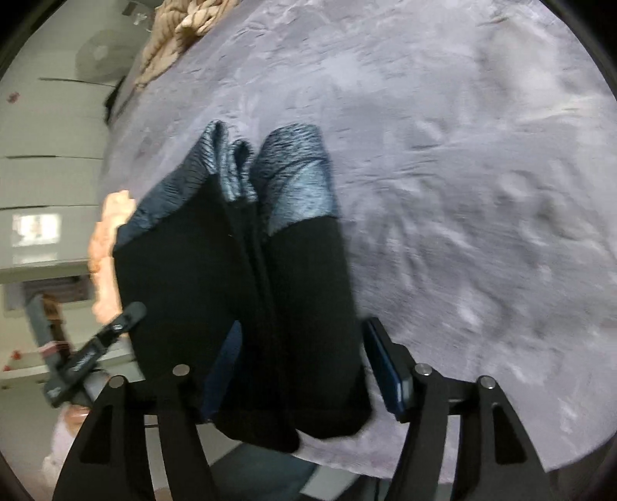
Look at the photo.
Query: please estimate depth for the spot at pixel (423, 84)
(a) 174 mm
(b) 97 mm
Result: (b)
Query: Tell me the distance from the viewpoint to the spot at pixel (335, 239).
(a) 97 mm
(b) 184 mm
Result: (a)
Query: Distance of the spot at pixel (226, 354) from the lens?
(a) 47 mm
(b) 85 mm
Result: (b)
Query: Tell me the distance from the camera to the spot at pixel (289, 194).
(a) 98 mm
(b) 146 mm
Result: (a)
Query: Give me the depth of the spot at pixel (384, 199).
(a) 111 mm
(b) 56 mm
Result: (a)
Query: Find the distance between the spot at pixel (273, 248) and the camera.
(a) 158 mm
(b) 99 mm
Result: (b)
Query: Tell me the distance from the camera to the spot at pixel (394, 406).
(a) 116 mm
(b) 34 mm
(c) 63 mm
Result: (c)
